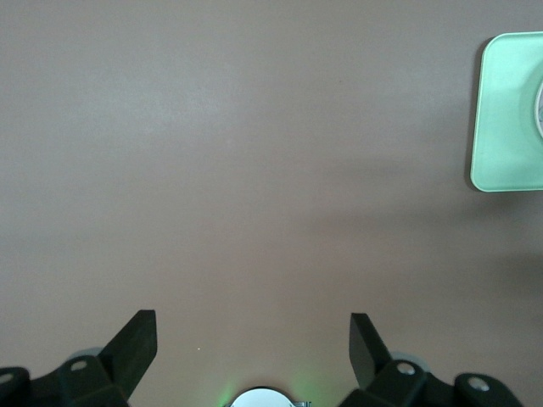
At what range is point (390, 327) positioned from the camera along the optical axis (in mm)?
675

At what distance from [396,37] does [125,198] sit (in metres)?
0.56

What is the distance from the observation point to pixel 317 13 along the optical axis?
543mm

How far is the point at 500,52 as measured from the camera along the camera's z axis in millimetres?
551

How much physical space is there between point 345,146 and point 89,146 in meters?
0.47

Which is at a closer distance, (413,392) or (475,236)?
(413,392)

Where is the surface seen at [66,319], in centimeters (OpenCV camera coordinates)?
(-43.2, 23.4, 67.8)

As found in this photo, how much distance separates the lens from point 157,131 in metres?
0.59

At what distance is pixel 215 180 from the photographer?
609 mm

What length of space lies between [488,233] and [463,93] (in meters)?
0.27

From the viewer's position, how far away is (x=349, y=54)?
1.829 ft

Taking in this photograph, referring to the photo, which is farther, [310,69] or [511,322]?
[511,322]

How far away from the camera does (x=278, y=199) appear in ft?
2.02

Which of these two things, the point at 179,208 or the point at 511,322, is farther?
the point at 511,322

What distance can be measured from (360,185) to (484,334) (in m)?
0.42

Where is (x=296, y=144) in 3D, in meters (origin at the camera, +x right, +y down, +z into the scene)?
(0.040, -0.113, 0.593)

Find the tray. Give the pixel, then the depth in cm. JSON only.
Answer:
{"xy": [504, 119], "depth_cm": 57.8}

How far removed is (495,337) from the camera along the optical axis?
678mm
